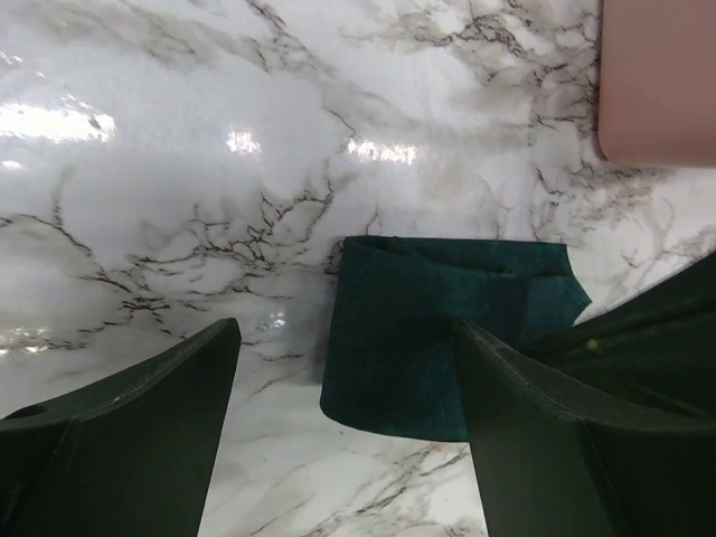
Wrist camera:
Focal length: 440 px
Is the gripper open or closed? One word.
Open
Work out how far the spot at <260, 422> is from the camera's viewpoint.
184mm
depth check: the spot at <605, 165> beyond the green cloth at pixel <436, 336>?
yes
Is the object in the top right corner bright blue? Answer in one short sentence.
No, the object in the top right corner is pink.
Could you work out the distance between the spot at <134, 95> and the spot at <260, 422>?
131mm
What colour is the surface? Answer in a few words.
White with dark veins
